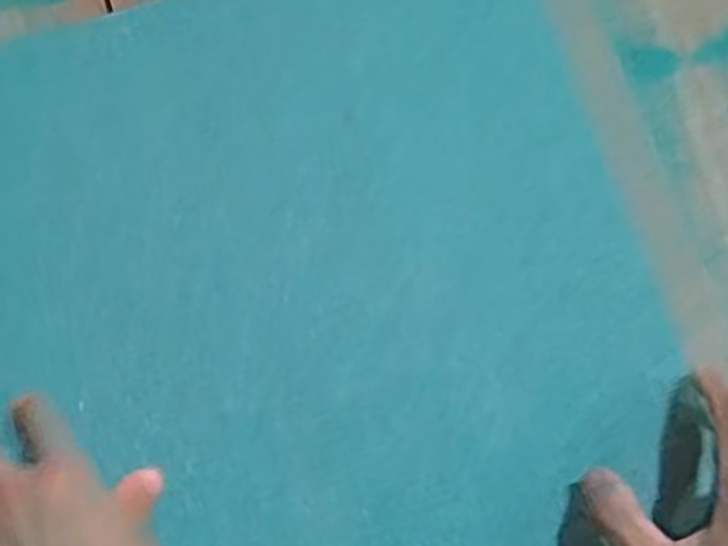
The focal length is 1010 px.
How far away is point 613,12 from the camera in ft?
2.00

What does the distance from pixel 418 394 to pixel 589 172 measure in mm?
156

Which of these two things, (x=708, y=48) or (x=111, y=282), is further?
(x=708, y=48)

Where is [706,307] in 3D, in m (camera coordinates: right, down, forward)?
(0.183, 0.020, 0.558)

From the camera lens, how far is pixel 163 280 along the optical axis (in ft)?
1.75

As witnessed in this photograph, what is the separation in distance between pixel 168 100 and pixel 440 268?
0.17 m

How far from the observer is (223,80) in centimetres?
56.2

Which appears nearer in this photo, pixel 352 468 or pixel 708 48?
pixel 352 468

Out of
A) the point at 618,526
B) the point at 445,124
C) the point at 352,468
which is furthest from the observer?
the point at 445,124

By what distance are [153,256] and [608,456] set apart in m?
0.26

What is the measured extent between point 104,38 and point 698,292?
13.92 inches

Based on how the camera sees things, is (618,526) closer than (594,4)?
Yes

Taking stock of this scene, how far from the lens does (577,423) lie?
1.711 feet

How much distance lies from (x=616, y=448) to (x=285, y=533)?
17.4cm

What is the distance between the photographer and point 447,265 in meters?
0.54

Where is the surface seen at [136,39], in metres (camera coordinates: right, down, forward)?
(-0.128, -0.129, 0.564)

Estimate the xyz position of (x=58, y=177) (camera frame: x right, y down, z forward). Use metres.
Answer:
(-0.166, -0.052, 0.540)

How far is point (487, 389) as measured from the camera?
525mm

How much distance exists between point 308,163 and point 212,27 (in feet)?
0.31

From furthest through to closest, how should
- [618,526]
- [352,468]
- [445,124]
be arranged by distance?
[445,124], [352,468], [618,526]

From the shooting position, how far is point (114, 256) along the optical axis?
1.753 ft

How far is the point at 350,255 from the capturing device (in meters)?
0.54

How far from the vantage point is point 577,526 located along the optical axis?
50.5cm
